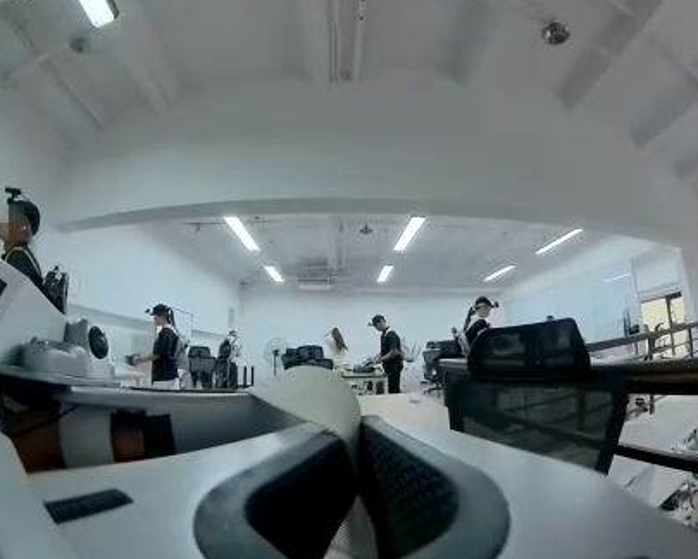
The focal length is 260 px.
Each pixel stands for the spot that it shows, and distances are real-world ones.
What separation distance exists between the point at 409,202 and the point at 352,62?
1.36m

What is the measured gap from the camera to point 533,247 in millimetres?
4689

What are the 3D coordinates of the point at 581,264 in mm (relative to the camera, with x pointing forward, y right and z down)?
(3844, 4321, -313)

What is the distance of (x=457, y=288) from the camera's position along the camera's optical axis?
5637mm

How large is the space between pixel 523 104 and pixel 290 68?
2.39 m

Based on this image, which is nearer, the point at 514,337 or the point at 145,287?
the point at 514,337

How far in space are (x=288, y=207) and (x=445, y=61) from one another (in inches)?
82.36

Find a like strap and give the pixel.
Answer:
[316, 399]

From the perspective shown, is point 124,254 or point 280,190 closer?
point 280,190

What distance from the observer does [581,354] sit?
0.50 meters

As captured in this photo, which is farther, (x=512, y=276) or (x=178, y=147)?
(x=512, y=276)

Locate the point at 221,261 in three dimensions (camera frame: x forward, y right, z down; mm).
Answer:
(5218, -2705, -397)

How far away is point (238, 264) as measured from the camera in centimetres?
537.7

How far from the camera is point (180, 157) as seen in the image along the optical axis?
184.9 cm

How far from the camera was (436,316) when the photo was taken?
18.182 feet

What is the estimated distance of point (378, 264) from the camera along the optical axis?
5.62 metres

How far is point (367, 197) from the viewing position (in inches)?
72.04

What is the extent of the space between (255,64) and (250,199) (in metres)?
1.39
